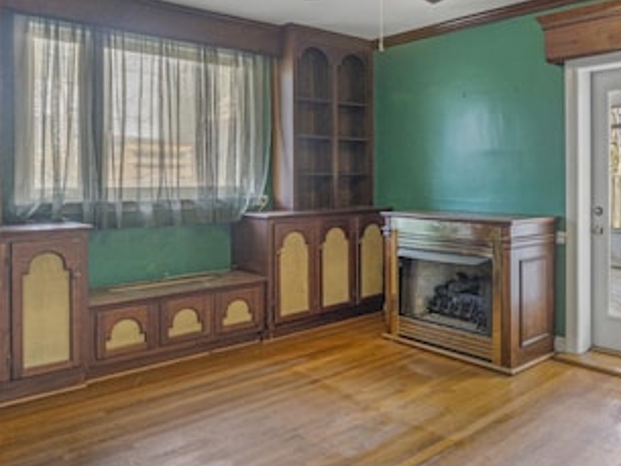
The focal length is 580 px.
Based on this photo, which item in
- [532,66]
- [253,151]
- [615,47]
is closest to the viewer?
[615,47]

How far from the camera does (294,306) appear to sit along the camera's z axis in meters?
5.01

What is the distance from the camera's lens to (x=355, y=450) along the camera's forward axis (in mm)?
2877

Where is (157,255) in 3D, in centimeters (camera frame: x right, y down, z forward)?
(-113, 16, 491)

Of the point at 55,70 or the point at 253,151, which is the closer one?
the point at 55,70

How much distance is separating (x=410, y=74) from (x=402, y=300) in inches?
83.0

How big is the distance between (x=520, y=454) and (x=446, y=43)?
3.48 m

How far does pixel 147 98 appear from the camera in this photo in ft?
15.3

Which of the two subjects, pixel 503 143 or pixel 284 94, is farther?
pixel 284 94

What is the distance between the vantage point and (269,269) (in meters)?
4.86

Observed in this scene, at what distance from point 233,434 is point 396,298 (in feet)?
6.24

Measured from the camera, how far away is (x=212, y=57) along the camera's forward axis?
16.2ft

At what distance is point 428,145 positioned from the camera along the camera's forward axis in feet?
16.8

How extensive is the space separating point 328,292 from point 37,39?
284 cm

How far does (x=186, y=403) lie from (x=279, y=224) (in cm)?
169

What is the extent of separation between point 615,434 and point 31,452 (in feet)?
9.45

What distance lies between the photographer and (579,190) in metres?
3.93

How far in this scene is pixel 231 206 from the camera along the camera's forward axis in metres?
5.09

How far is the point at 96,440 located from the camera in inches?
128

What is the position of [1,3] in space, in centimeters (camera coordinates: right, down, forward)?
(-182, -141, 391)

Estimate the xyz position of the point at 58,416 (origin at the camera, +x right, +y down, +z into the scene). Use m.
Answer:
(-1.35, 1.01, 3.64)

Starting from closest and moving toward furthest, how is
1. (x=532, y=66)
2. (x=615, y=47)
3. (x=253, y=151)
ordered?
1. (x=615, y=47)
2. (x=532, y=66)
3. (x=253, y=151)

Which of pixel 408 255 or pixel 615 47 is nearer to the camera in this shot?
pixel 615 47
